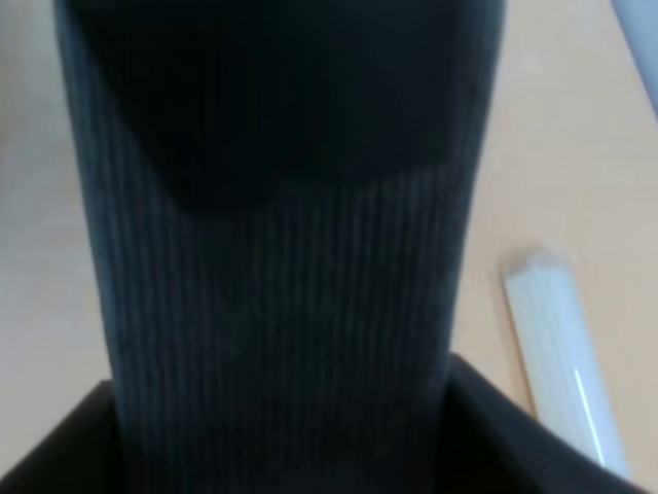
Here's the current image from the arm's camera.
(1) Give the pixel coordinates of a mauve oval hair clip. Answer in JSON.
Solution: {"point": null}
(2) What's farther from the viewpoint: the spot at pixel (625, 63) or the spot at pixel (62, 317)? Answer in JSON.
Solution: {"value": "spot at pixel (625, 63)"}
(3) Of the spot at pixel (618, 102) and the pale cream cylinder, which has the smaller depth? Answer in JSON.
Solution: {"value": "pale cream cylinder"}
(4) Are the camera and the spot at pixel (570, 402) separated by more than 8.9 inches? Answer in JSON.
Solution: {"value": true}
